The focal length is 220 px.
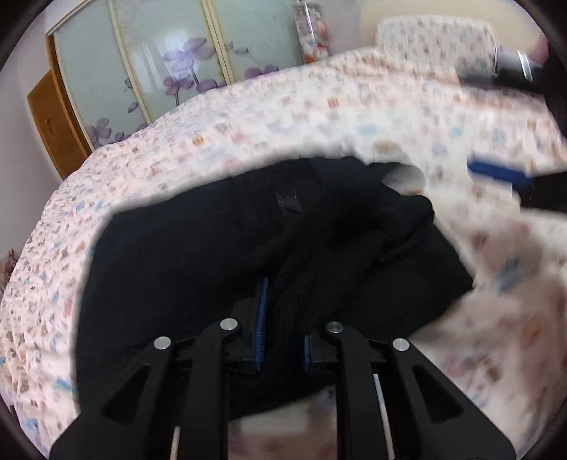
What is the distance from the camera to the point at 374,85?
1.616ft

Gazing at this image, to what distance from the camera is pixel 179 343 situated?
0.067 m

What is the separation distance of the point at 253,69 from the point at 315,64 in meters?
1.125

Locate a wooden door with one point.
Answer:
(53,123)

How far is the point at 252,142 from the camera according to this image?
12.98 inches

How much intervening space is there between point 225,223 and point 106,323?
124 mm

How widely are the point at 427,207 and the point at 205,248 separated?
0.173 metres

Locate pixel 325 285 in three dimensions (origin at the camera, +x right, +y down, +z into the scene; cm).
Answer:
(2.4, 3.0, 11.7)

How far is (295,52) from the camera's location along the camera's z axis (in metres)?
1.593

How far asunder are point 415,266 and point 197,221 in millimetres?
167

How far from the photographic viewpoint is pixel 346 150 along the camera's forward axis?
0.256 m

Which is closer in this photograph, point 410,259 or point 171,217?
point 410,259

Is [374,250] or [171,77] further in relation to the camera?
[171,77]

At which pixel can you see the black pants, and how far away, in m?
(220, 254), 0.142 m

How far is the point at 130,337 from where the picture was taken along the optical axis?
0.344 feet

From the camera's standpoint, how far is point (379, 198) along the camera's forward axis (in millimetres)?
148

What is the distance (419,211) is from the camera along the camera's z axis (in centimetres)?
14.2

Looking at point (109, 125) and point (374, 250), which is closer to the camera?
point (374, 250)

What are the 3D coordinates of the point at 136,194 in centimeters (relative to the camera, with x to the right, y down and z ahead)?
(-26.2, -6.8, 32.4)
